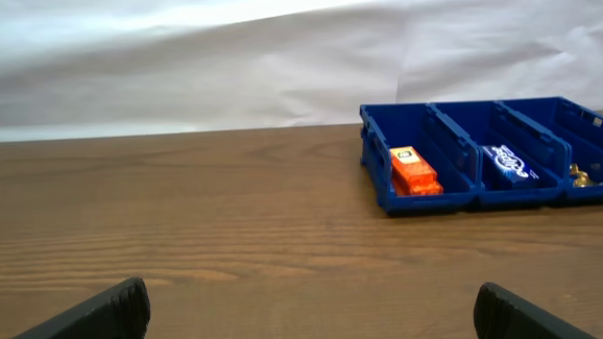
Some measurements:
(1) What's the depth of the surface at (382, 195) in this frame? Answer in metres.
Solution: It's roughly 0.388 metres from the lens.
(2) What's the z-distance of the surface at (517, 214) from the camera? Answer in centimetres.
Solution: 38.6 centimetres from the camera.
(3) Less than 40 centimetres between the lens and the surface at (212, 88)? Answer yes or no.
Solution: no
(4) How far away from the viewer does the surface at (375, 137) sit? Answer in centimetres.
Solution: Close to 40.4 centimetres.
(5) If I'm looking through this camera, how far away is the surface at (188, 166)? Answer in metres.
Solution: 0.510 metres.
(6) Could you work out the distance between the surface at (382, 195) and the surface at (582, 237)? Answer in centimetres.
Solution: They're about 21.2 centimetres apart.
